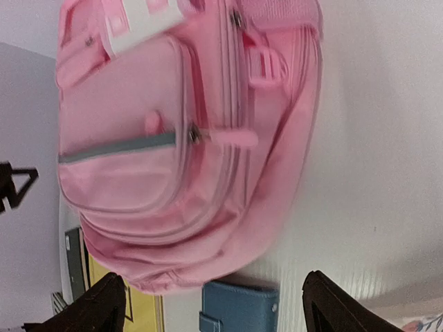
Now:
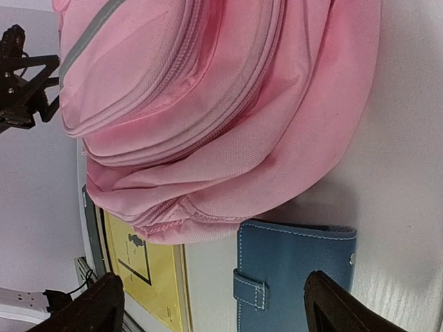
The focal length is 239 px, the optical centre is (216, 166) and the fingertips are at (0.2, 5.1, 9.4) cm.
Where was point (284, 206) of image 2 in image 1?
[233, 273]
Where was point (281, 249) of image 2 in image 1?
[230, 301]
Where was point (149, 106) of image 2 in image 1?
[151, 213]
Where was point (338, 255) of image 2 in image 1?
[265, 306]
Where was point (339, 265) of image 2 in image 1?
[266, 312]
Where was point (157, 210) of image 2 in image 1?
[152, 275]
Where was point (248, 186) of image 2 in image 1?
[209, 265]
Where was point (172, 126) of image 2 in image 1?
[163, 227]
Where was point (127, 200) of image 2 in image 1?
[131, 269]
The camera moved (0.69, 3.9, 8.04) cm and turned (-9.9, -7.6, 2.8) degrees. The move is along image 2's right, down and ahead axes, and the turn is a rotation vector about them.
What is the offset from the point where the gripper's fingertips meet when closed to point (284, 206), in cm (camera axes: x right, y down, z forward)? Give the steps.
Match in image 1: (233, 273)
Lens distortion: too large to triangulate
Depth by eye ≈ 15.1 cm
Right of the camera = (x - centre x) · depth / focal length = (284 - 216) · 15.1 / 239 = 4.3 cm
Down from the camera = (y - centre y) · depth / focal length = (206 - 166) · 15.1 / 239 = 2.5 cm
From the fingertips = (right, down, depth) - fingertips = (4.3, 2.5, 15.1) - (0.2, 5.1, 9.4) = (4.1, -2.6, 5.7) cm
Between the fingers? no
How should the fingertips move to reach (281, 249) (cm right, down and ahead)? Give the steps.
Match in image 1: (230, 301)
Lens distortion: large, but it mostly cancels out here
Without the rotation = (230, 301) rotated by (9.9, 7.6, -2.8) degrees = (265, 251)
Disparity in x = 265 - 281 = -16 px
Pixels from centre = 265 - 216 = 49 px
Depth = (focal length · move right - pixels from centre · move ahead) / disparity = (239 · 0.69 - 49 · 8.04) / (-16) = (164.91 - 393.96) / (-16) = -229.05 / (-16) = 14.3 cm
Right of the camera ≈ 4.2 cm
Down from the camera ≈ 5.3 cm
From the fingertips = (right, down, depth) - fingertips = (4.2, 5.3, 14.3) - (0.2, 5.1, 9.4) = (4.0, 0.2, 4.9) cm
Between the fingers? no
